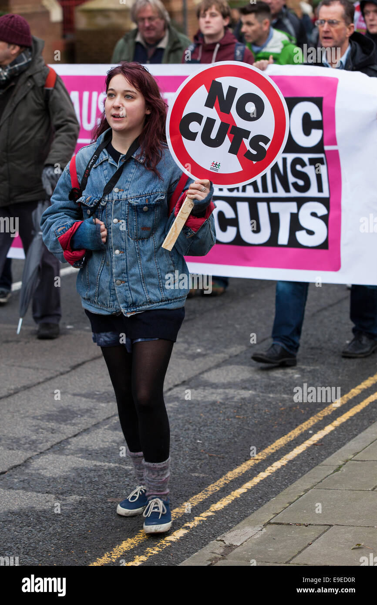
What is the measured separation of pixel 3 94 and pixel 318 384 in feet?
10.8

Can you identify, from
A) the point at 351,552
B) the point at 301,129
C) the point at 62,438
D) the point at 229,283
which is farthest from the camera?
the point at 229,283

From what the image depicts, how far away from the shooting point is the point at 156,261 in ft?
12.6

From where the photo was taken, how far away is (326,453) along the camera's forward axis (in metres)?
4.92

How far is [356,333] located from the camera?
6617 millimetres

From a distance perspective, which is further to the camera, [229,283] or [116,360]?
[229,283]

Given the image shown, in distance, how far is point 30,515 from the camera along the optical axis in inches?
166

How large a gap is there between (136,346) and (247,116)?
1.17 metres

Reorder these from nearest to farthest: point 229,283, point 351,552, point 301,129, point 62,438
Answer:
point 351,552, point 62,438, point 301,129, point 229,283

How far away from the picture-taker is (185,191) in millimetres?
3756

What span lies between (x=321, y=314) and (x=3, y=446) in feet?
11.5

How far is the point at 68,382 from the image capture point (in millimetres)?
6074

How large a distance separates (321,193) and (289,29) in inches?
186

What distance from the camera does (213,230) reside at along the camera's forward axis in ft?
12.7

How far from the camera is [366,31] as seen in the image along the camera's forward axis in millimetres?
7668

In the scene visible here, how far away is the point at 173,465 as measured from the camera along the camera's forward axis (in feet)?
15.8

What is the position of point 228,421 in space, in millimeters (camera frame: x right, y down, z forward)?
(246, 739, 5430)

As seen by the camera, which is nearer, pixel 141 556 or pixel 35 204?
pixel 141 556

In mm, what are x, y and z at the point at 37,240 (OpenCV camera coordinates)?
(-1195, -495, 6953)

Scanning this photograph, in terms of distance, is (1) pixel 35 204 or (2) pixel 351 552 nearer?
(2) pixel 351 552

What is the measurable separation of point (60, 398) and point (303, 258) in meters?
1.97

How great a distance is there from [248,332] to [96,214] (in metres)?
3.49

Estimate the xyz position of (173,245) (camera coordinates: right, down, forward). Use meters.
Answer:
(-0.06, -0.25, 3.77)
